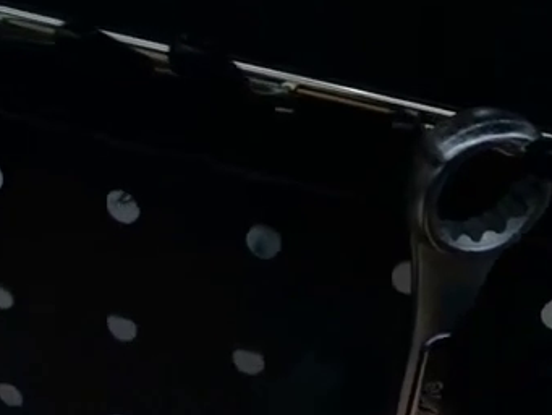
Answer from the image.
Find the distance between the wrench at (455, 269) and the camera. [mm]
Its depth is about 94 mm.
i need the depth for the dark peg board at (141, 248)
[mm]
125 mm or so.
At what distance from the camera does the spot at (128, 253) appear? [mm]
Somewhere near 126 mm.
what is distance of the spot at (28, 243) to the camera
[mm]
Depth: 133 mm.
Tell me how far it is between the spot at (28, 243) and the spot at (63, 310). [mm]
roughly 18 mm
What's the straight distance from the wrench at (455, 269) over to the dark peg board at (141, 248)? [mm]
70 mm
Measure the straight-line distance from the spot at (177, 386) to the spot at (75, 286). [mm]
I'd say 35 mm.
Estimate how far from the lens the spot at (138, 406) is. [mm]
Roughly 142 mm.
